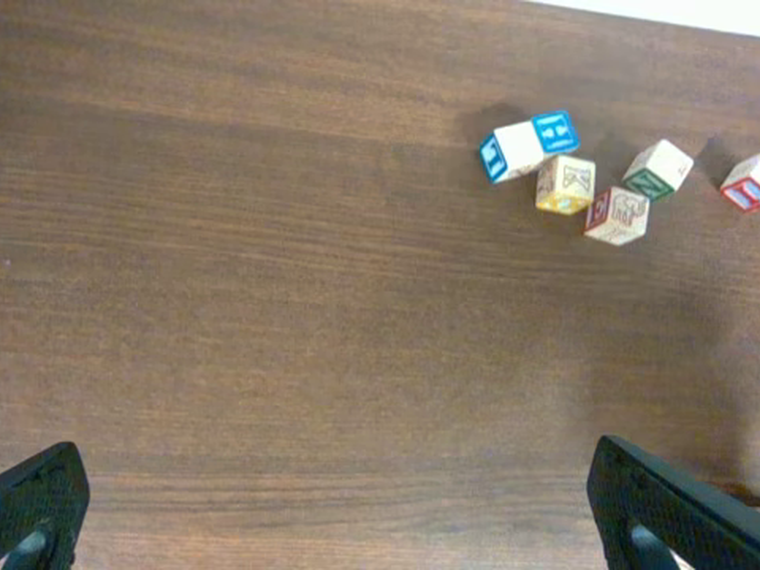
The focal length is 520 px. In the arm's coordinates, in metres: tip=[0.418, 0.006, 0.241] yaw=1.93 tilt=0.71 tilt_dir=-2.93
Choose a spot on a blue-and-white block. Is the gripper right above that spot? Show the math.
Blue-and-white block: at (510, 148)
Spot straight below the gripper: (292, 428)
Offset right in the picture: about 0.149 m
Offset up in the picture: about 0.196 m
Picture right, in the arm's axes = (cos(yaw), sin(yaw)) = (cos(1.93), sin(1.93)) = (-0.352, 0.936)
Picture up, in the arm's axes = (-sin(yaw), cos(yaw)) = (-0.936, -0.352)
Move = offset right * picture right + offset up * picture up = 0.149 * (-0.352, 0.936) + 0.196 * (-0.936, -0.352) = (-0.236, 0.070) m
Goal = tip + move = (0.418, 0.006) + (-0.236, 0.070) = (0.182, 0.076) m
Length of the move = sqrt((-0.236)^2 + 0.070^2) = 0.246 m
Lined up (within 0.02 m)? 0.246 >= 0.02, so no
